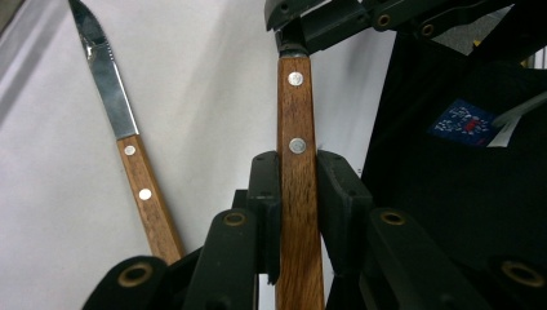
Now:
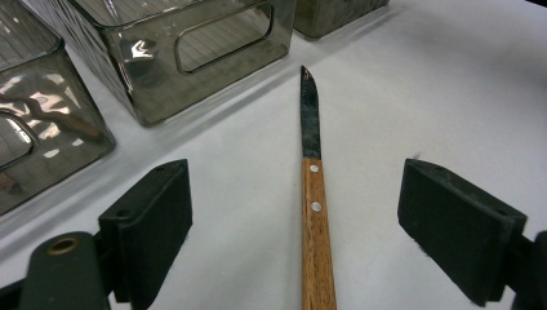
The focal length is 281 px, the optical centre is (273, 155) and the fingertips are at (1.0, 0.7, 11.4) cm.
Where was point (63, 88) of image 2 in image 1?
out of view
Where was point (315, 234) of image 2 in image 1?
[153, 223]
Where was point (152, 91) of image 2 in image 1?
out of view
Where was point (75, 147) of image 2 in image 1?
out of view
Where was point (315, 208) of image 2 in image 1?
[144, 197]
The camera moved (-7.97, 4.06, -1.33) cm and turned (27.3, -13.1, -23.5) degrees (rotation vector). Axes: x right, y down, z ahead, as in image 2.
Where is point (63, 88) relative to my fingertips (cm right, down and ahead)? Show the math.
In image 1: out of view, so can't triangulate
Depth: about 13.6 cm
Right of the camera = (x - centre x) * depth / focal length = (63 - 273) * 13.6 / 281 = -10.2 cm
Down from the camera = (y - centre y) * depth / focal length = (88 - 155) * 13.6 / 281 = -3.2 cm
Offset = (right, down, depth) - fingertips = (-10.2, -3.2, 13.6) - (1.0, 0.7, 11.4) = (-11.2, -3.9, 2.2) cm
If I closed now, would that point be between the fingertips? no
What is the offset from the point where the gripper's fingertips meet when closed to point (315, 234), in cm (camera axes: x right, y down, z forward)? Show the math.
In image 1: (153, 223)
Lens distortion: small
With the camera's turn undone = (153, 223) rotated by (-27.3, 13.1, 23.5) degrees = (158, 324)
Disparity in x = 158 - 315 = -157 px
Pixels from centre = 158 - 273 = -115 px
Depth = (focal length * move right - pixels from centre * move ahead) / disparity = (281 * (-7.97) - (-115) * (-1.33)) / (-157) = (-2239.57 - 152.95) / (-157) = -2392.52 / (-157) = 15.2 cm
Right of the camera = (x - centre x) * depth / focal length = (315 - 273) * 15.2 / 281 = 2.3 cm
Down from the camera = (y - centre y) * depth / focal length = (234 - 155) * 15.2 / 281 = 4.3 cm
Offset = (right, down, depth) - fingertips = (2.3, 4.3, 15.2) - (1.0, 0.7, 11.4) = (1.3, 3.6, 3.8) cm
If I closed now, would that point be between the fingertips? no
